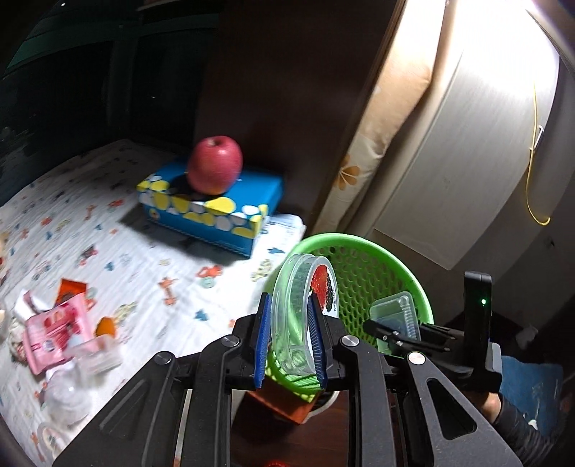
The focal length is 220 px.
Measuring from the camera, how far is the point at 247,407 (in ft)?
1.994

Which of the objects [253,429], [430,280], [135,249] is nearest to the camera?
[135,249]

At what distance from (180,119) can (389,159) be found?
0.704 meters

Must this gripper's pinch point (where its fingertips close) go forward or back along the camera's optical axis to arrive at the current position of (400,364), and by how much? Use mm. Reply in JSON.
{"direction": "back", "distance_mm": 63}

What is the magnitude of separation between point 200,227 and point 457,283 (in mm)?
938

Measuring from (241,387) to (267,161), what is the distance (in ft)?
1.316

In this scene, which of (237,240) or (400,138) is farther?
(400,138)

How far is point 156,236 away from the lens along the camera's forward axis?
34.6 centimetres

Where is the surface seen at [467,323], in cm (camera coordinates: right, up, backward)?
(15.7, -6.9, -13.6)

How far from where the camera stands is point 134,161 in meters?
0.497

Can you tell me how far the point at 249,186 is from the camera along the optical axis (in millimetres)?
353

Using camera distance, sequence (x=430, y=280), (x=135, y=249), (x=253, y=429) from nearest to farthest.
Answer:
(x=135, y=249), (x=253, y=429), (x=430, y=280)

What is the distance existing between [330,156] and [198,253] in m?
0.284

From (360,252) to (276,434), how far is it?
711mm

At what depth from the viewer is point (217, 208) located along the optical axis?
30.1 centimetres

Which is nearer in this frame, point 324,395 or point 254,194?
point 254,194

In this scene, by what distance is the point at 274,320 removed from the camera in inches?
4.99

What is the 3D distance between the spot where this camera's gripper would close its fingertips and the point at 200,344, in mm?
181

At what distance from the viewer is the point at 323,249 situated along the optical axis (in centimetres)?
38.4

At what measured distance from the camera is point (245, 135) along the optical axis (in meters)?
0.383

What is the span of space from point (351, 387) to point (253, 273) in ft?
0.951

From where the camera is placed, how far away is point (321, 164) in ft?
1.261

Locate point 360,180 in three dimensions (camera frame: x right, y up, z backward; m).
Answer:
(0.244, 0.213, -0.687)

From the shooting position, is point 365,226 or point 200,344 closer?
point 200,344

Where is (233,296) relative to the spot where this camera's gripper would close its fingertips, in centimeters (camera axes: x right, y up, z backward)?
(-7.6, -3.9, -17.3)

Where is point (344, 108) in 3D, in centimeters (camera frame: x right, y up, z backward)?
(9.5, 22.5, -30.9)

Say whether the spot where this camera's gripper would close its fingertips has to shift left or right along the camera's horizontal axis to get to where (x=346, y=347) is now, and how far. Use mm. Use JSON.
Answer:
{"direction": "right", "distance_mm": 22}
